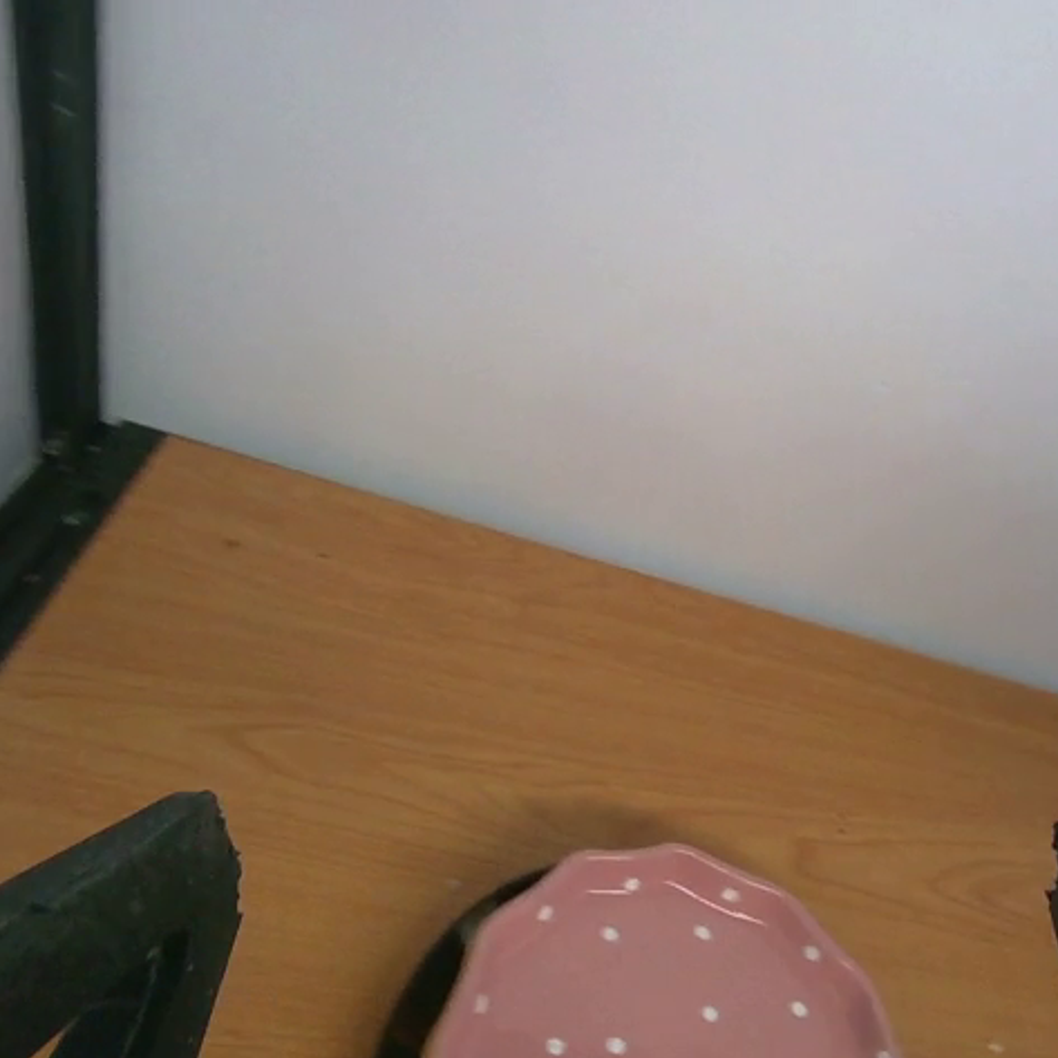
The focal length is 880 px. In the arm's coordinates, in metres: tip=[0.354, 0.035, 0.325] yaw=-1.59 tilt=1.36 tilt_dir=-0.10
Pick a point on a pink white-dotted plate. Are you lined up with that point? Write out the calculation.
Pink white-dotted plate: at (656, 953)
Spot straight below the gripper: below the image
Gap right in the image ≈ 0.112 m
Gap up in the image ≈ 0.131 m
Image right, in the arm's axes = (cos(yaw), sin(yaw)) = (cos(-1.59), sin(-1.59)) = (-0.019, -1.000)
Image up, in the arm's axes = (-sin(yaw), cos(yaw)) = (1.000, -0.019)
Move = gap right × image right + gap up × image up = 0.112 × (-0.019, -1.000) + 0.131 × (1.000, -0.019) = (0.129, -0.114) m
New position = tip + move = (0.354, 0.035) + (0.129, -0.114) = (0.483, -0.079) m
Distance to move = √(0.129² + (-0.114)²) = 0.172 m
Lined up (within 0.02 m)? 0.172 ≥ 0.02, so no
